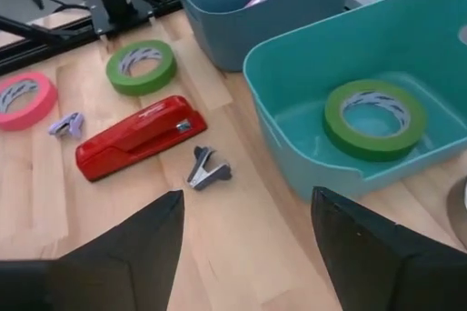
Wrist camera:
- Determine the 3D coordinates of the stapler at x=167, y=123 in the camera frame, defined as x right, y down, z forward, and express them in centimeters.
= (-7.4, -3.5, 39.4)
- How is the green tape roll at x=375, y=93 positioned relative to the camera? Give its x, y, z in centimeters, where the axes are x right, y down, z forward.
= (20.8, -7.6, 39.9)
